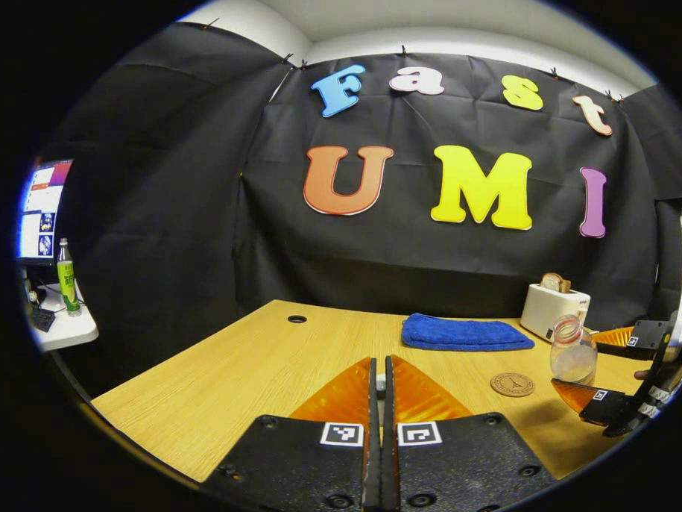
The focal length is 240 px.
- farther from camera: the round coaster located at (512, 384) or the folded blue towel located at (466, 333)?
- The folded blue towel.
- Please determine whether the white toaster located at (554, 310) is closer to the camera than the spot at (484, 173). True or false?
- True.
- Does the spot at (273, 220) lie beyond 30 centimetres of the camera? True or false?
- True.
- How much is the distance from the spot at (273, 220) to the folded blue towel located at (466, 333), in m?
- About 0.678 metres.
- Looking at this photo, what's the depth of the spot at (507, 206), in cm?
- About 55.5 centimetres.
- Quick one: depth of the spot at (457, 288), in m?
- About 0.611 metres.
